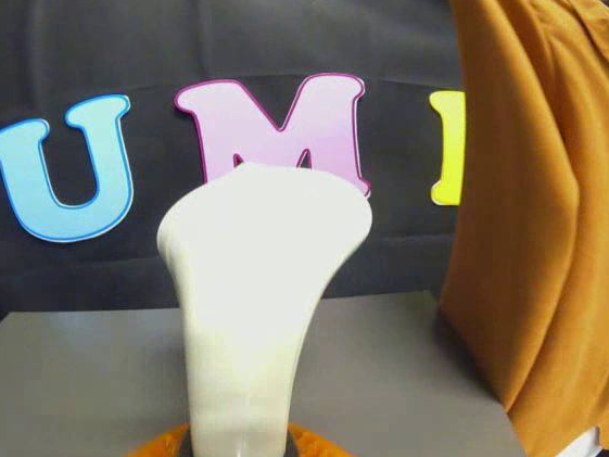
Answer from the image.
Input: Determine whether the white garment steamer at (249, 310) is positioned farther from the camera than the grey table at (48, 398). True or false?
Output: False
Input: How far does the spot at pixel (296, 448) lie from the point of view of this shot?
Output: 106 millimeters
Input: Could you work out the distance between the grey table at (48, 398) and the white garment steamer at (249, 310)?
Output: 266 millimeters
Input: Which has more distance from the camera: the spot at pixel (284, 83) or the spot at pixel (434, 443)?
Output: The spot at pixel (284, 83)
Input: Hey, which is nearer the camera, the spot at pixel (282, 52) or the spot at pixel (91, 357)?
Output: The spot at pixel (91, 357)
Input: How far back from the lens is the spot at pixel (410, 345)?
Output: 295 millimeters
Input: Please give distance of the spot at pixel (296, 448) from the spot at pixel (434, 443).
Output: 149 millimeters
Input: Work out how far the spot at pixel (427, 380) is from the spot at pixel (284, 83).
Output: 607 millimeters
